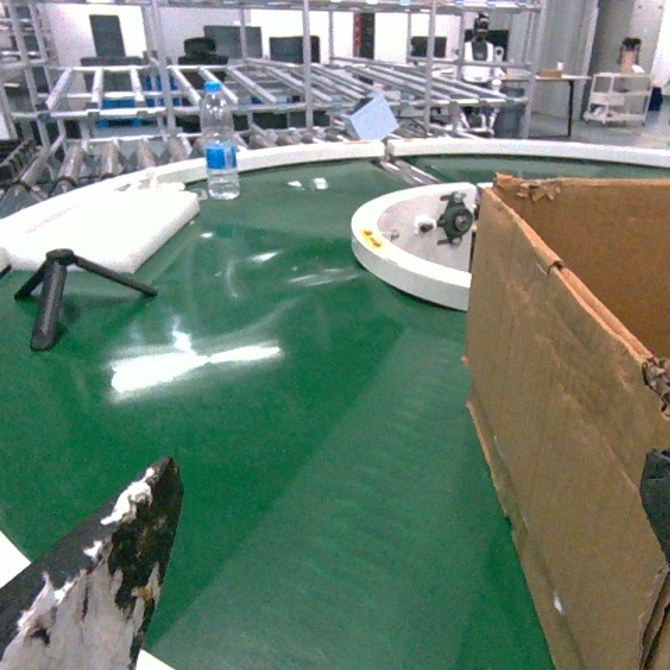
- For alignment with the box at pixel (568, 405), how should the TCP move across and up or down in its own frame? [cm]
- 8.4 centimetres to the right / 8.5 centimetres down
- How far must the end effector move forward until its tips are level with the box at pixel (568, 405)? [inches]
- 5.4 inches
